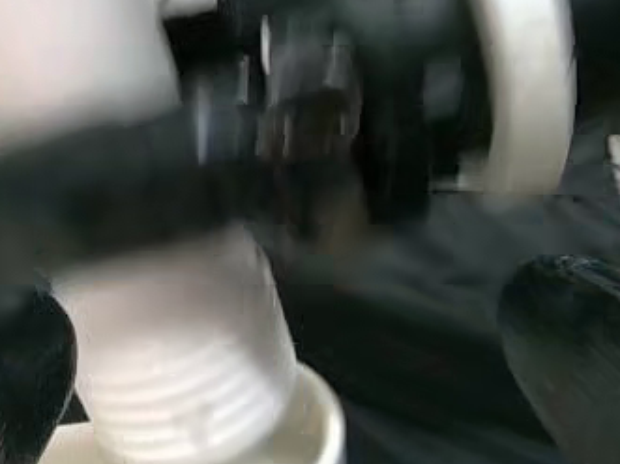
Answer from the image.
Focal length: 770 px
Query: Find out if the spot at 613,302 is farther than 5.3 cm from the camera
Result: yes
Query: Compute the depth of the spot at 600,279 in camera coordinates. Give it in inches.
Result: The depth is 3.6 in.
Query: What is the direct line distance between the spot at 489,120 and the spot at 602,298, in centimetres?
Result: The distance is about 5.1 cm.
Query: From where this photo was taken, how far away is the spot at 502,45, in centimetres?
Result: Its depth is about 12.1 cm.
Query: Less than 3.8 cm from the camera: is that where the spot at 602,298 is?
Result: no
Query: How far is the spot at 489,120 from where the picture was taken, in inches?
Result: Estimated at 5.2 in.
